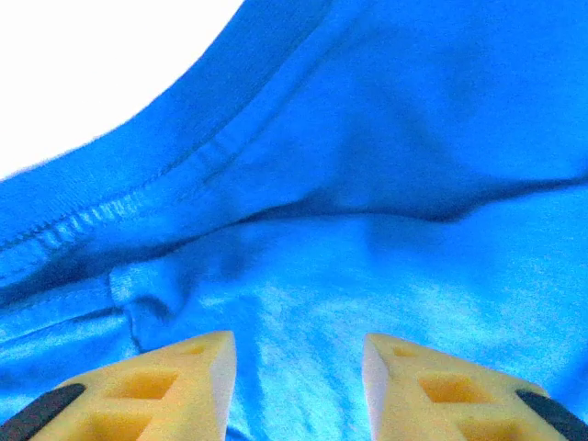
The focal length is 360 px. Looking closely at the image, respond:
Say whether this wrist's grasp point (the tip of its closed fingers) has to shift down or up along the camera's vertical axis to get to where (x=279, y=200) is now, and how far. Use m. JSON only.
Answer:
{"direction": "up", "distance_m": 0.040}

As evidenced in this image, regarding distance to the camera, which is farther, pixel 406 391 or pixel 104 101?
pixel 104 101

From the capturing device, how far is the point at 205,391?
0.067 m

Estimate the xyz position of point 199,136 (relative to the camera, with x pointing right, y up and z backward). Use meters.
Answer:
(-0.027, 0.024, -0.101)

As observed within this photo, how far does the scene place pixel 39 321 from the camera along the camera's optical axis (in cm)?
11.5

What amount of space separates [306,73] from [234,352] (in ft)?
0.252

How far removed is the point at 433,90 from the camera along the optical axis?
99mm

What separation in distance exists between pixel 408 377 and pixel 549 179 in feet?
0.269

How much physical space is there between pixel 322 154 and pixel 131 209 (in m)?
0.059

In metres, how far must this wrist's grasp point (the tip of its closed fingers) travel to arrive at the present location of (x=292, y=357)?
0.037

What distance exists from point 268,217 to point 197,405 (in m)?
0.062

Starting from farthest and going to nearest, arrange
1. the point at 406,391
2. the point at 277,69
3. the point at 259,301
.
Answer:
the point at 259,301
the point at 277,69
the point at 406,391

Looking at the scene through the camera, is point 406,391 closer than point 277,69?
Yes

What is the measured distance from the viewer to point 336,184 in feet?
0.355

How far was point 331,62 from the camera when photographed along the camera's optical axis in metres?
0.096

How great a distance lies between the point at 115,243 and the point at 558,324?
14.9cm

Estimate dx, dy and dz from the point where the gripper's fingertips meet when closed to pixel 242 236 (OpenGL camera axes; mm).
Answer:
(-17, 29, -18)

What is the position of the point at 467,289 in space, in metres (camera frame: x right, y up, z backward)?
(0.056, -0.022, -0.114)

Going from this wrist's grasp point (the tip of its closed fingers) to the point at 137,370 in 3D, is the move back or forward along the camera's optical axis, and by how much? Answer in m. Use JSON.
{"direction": "back", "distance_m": 0.024}

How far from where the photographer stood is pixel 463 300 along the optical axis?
11.5 cm

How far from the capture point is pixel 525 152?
0.104 metres

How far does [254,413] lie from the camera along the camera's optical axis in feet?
0.442

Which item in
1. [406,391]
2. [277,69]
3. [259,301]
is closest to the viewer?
[406,391]

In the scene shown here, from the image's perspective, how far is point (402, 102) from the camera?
3.92 inches

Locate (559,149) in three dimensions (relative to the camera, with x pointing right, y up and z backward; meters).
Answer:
(0.079, 0.021, -0.105)
